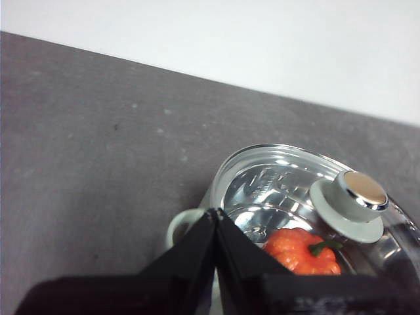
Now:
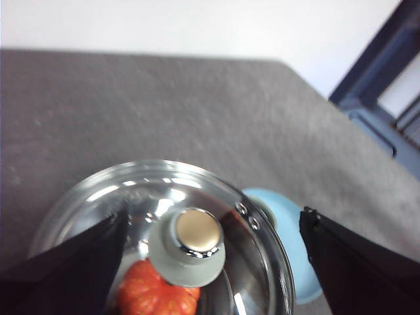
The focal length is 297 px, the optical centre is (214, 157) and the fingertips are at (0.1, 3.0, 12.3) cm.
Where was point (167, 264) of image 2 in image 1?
[329, 211]
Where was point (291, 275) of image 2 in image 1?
out of view
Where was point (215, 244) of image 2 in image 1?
[381, 202]
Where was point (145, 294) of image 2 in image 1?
[290, 252]
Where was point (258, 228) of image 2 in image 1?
[414, 232]
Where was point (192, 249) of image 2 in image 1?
[360, 197]
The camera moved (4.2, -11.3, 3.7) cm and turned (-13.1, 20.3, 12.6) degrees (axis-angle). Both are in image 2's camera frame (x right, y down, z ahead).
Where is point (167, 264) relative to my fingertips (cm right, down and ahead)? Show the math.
Match in image 1: (329, 211)
Lens distortion: small
Without the rotation = (329, 211) rotated by (13.1, -20.3, -12.6) degrees = (219, 128)
Shift in y = 128 − 264 = -136 px
Pixels from centre = 128 − 157 = -29 px
Depth = (focal length × move down − pixels from centre × move ahead) / shift = (297 × (-11.3) − (-29) × 3.7) / (-136) = (-3356.1 − (-107.3)) / (-136) = -3248.8 / (-136) = 23.9 cm
Right of the camera = (x − centre x) × depth / focal length = (167 − 214) × 23.9 / 297 = -3.8 cm
Down from the camera = (y − centre y) × depth / focal length = (264 − 157) × 23.9 / 297 = 8.6 cm
Offset = (right, down, depth) − fingertips = (-3.8, 8.6, 23.9) − (0.1, 3.0, 12.3) = (-3.9, 5.6, 11.6) cm
Between the fingers? no
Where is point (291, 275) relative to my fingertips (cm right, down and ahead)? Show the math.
Match in image 1: out of view, so can't triangulate
Depth by eye ≈ 30.3 cm
Right of the camera ≈ 7.7 cm
Down from the camera ≈ 12.0 cm
Offset = (right, down, depth) − fingertips = (7.7, 12.0, 30.3) − (0.1, 3.0, 12.3) = (7.6, 9.0, 18.0) cm
Between the fingers? no
